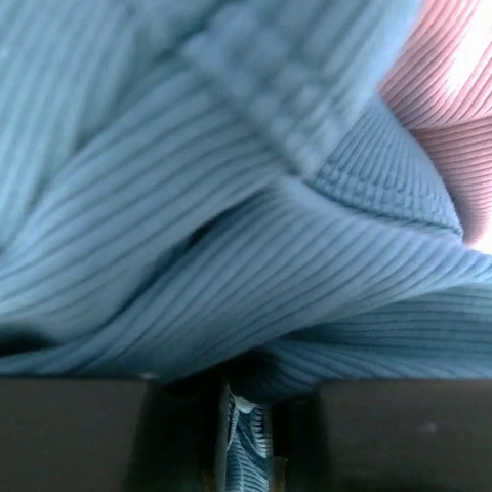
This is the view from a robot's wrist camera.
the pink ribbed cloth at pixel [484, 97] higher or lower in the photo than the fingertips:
Higher
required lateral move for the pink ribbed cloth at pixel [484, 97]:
Right
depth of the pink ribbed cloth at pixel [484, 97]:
11.9 centimetres
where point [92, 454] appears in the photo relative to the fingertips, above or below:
Below
